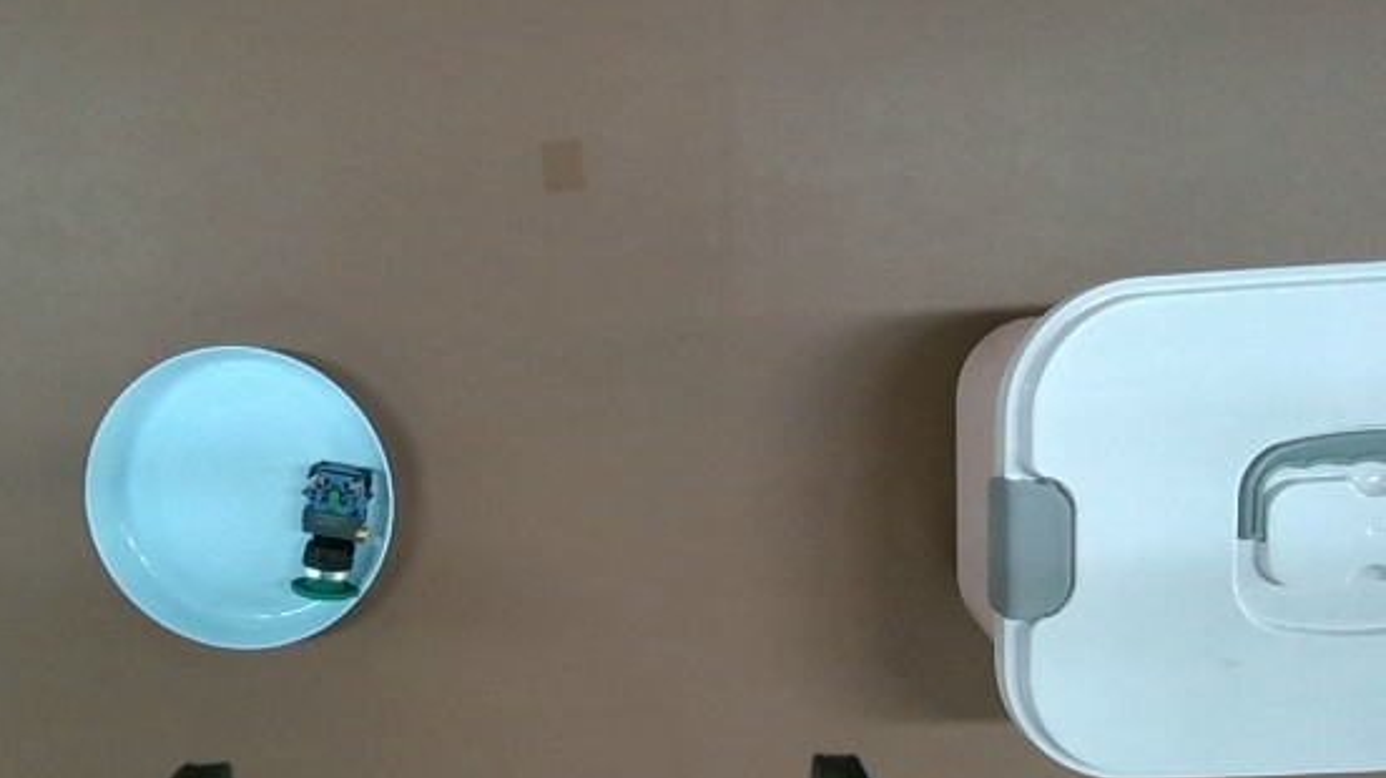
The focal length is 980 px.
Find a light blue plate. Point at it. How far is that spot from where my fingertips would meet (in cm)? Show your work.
Where the fingertips would meet: at (529, 775), depth ≈ 16.4 cm
Light blue plate: at (192, 485), depth ≈ 59.3 cm
Forward = object depth - fingertip depth = 59.3 - 16.4 = 42.9 cm
Right of the fingertips ≈ -23.3 cm
Down from the fingertips ≈ -1.4 cm
Total distance = √(forward² + right² + down²) = √(42.9² + (-23.3)² + (-1.4)²) = 48.8 cm
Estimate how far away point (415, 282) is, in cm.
57.7
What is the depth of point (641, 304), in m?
0.577
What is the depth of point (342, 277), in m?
0.578
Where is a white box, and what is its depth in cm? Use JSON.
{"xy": [1186, 523], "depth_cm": 43.3}
